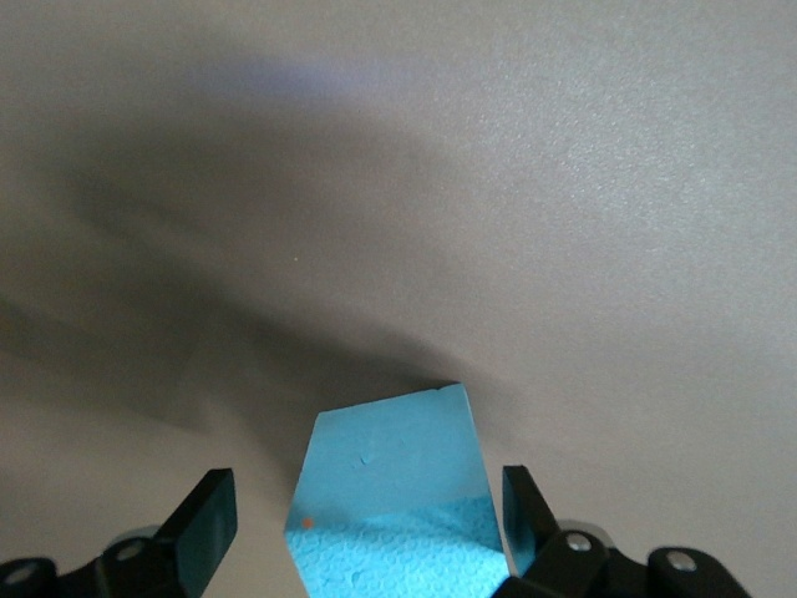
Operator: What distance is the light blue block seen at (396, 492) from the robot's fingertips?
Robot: 3.8 cm
